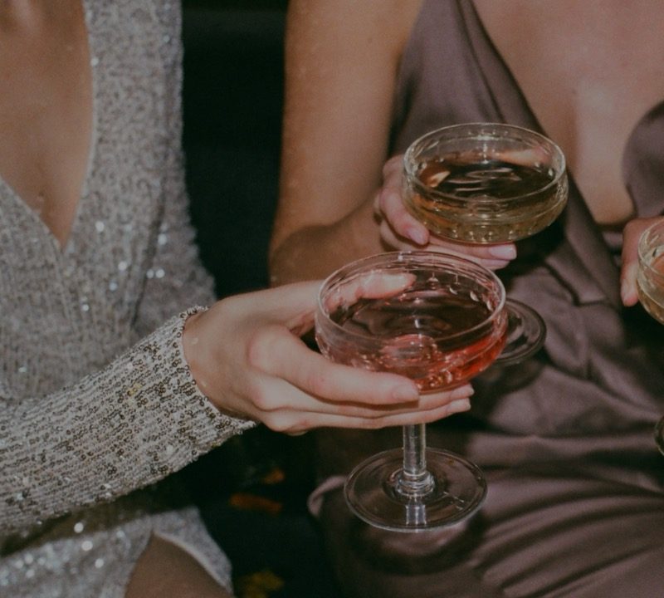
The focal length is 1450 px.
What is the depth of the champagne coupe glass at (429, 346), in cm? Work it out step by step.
Endpoints: (414, 250), (414, 531)
Real span ≈ 15.3 cm
Span in pixels = 531 - 250 = 281 px
Depth = focal length · real span / span in pixels = 1450 · 15.3 / 281 = 79.0 cm
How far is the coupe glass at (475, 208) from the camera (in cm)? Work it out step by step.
Endpoints: (418, 137), (540, 348)
Real span ≈ 15.1 cm
Span in pixels = √((540 - 418)² + (348 - 137)²) = 244 px
Depth = focal length · real span / span in pixels = 1450 · 15.1 / 244 = 89.7 cm
